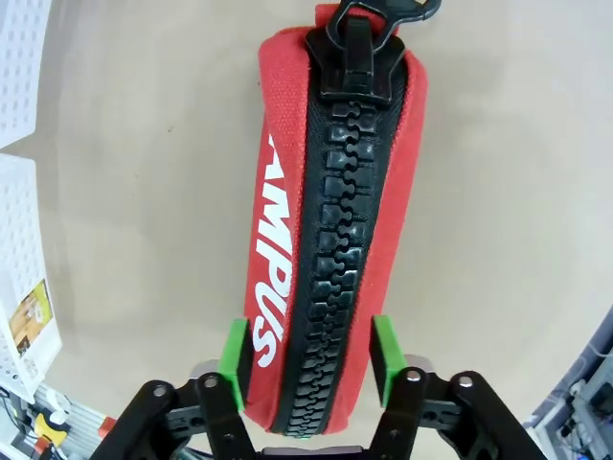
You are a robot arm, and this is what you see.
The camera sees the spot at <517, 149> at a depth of 18 cm.
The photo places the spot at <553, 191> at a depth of 19 cm.
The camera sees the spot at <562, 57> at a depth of 15 cm.
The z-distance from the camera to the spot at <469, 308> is 23 cm.
